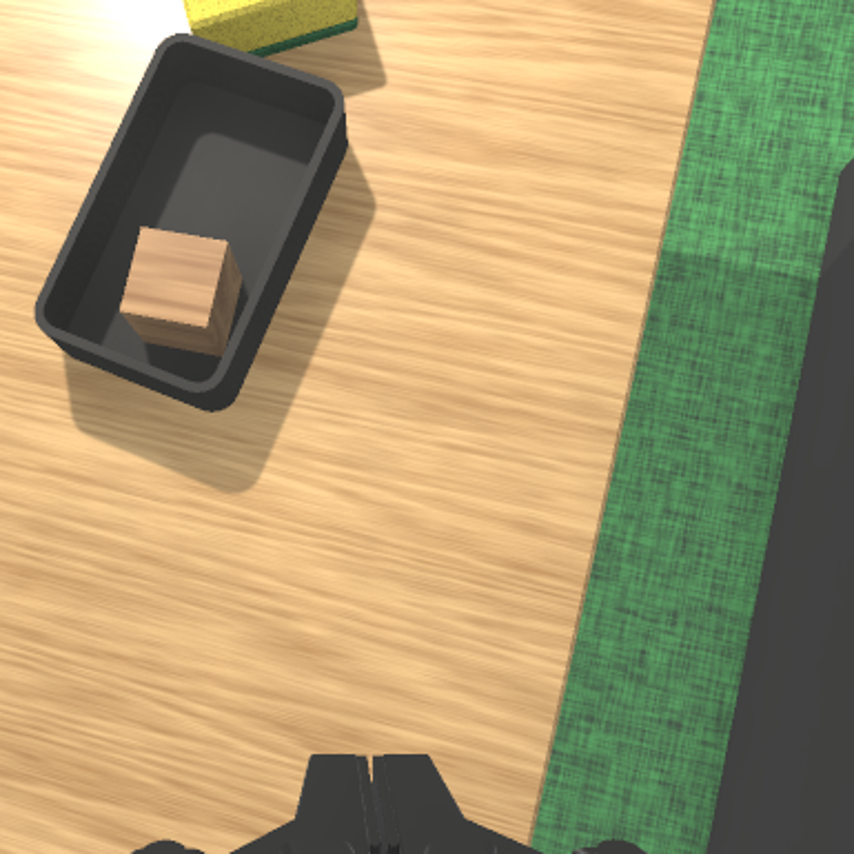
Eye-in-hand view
For the gripper to line up with the cube at (183, 291), what vertical move in the gripper's frame is needed? In cm, please. Reply in plain English.
The up/down move of the end effector in its own frame that lines it up with the cube at (183, 291) is 5.1 cm up.
Is the gripper currently to the right of the cube at (183, 291), so that it must move left?
Yes
What move in the gripper's own frame would carry the fingertips to the point at (229, 276)? In cm, please. Reply in plain English.
The gripper-frame move from the fingertips to the point at (229, 276) is 3.4 cm left, 5.7 cm up and 28.8 cm forward.
Relative to the gripper, how far over to the left or right is the tray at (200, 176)? In cm, please. Reply in plain English.
The lateral offset of the tray from the gripper fingertips is 4.8 cm left.
Check the wrist cam and decide if the hand goes up or down to aim at the tray. Reply in plain English.
In the wrist camera image, pointing straight at the tray requires the gripper to move up.
Is the cube at (183, 291) still farther away than 59 cm along the line the tool tip is pointing?
No
